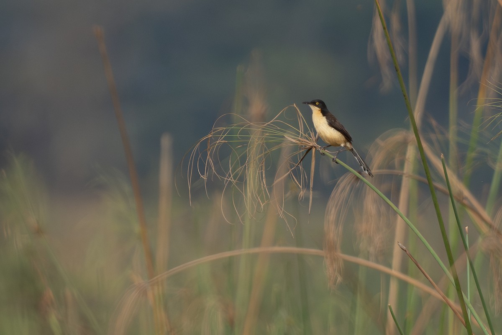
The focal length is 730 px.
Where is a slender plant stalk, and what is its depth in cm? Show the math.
Position in the image: (468, 267)
Edge pixels: (465, 226), (469, 318)
Size in pixels = sqrt((469 - 465)^2 + (318 - 226)^2) = 92 px
Real size ≈ 14.5 cm
Distance from the camera = focal length * real size / size in pixels = 730 * 14.5 / 92 = 115.1 cm
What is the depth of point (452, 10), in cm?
136.9
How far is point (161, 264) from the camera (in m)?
1.48
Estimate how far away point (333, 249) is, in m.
1.22
